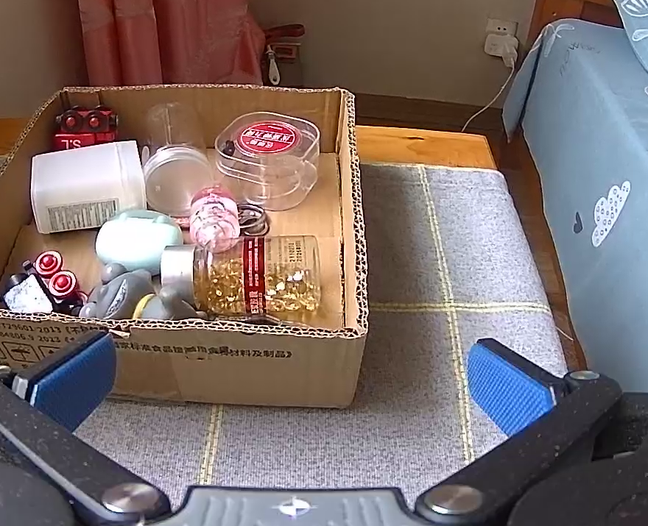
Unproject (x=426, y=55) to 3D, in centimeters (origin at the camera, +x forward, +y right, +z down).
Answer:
(140.6, 28.6, -56.1)

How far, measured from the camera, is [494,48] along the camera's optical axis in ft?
4.43

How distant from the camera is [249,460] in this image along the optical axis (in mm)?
295

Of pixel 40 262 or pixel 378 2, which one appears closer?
pixel 40 262

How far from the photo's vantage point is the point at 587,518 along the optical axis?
53 mm

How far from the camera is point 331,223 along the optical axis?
40.6 cm

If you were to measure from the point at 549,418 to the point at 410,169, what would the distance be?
42.2 cm

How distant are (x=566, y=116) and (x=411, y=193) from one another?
2.388 ft

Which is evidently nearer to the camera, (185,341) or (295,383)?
(185,341)

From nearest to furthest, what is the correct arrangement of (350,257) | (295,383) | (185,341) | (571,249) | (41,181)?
1. (185,341)
2. (295,383)
3. (350,257)
4. (41,181)
5. (571,249)

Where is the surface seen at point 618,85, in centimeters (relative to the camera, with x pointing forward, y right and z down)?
(88.5, 55.8, -31.9)

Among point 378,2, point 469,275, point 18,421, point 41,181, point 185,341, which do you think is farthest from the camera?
point 378,2

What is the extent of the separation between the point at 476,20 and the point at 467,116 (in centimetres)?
28.4

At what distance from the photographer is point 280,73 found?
1.26 metres

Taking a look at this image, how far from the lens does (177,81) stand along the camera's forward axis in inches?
33.13

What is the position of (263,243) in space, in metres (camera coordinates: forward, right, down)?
(0.320, -0.035, -0.011)

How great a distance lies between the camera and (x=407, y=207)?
449 mm

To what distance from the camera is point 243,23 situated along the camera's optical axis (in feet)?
3.54

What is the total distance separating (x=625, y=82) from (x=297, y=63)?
78.3 centimetres

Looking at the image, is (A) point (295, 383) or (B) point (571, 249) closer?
(A) point (295, 383)

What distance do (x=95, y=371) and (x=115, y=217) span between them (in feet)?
0.88

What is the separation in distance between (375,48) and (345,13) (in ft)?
0.42

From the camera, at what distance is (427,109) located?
150.4cm
